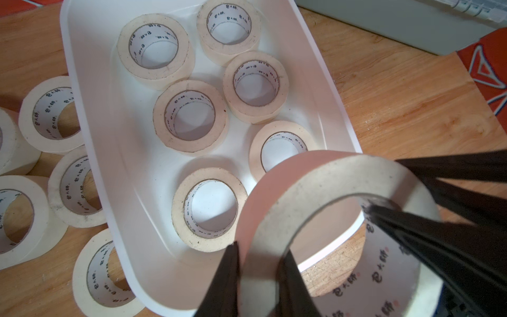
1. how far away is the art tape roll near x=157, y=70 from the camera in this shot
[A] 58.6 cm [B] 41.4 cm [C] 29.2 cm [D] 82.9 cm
C
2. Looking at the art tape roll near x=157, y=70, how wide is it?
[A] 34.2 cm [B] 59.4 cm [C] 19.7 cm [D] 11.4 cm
D
